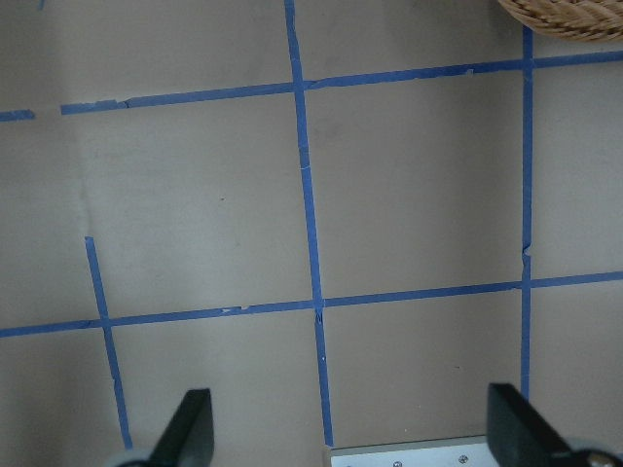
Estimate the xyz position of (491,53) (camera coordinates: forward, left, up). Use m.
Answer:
(0.462, -0.182, 0.185)

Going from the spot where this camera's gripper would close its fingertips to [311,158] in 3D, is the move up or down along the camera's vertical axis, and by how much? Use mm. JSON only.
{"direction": "up", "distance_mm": 138}

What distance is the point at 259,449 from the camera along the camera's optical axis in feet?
1.84

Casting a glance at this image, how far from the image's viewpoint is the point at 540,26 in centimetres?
39.5

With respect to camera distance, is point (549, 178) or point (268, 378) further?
point (268, 378)

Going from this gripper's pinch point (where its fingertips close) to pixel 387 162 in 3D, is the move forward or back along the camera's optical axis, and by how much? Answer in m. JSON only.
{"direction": "forward", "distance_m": 0.325}

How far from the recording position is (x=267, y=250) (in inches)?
19.91

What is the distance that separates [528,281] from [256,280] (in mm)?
308

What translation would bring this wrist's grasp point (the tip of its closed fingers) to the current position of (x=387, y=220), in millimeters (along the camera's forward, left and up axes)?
(339, -70, 72)

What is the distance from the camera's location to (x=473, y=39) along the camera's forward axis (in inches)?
18.09

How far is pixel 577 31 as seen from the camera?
1.304ft

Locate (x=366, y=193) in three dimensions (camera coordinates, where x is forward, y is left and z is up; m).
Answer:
(0.492, -0.058, 0.044)

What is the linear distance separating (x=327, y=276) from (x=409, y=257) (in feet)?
0.31

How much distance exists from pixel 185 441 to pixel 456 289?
0.44 m

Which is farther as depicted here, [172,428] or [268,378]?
[268,378]

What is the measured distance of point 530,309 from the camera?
521 millimetres

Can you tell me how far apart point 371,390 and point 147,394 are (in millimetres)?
269

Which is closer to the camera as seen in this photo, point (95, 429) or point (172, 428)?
point (172, 428)

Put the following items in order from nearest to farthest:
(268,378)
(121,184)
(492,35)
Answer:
(492,35)
(121,184)
(268,378)

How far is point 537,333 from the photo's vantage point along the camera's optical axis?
1.729ft

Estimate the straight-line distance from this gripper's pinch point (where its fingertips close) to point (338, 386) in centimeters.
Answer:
40.2

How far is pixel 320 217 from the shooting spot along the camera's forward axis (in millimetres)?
498

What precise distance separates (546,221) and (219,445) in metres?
0.47

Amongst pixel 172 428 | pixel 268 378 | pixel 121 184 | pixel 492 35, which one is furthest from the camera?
pixel 268 378

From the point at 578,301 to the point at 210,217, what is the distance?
429 millimetres

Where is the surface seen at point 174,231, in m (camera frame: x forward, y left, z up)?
(0.500, 0.153, 0.003)

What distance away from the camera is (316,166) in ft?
1.59
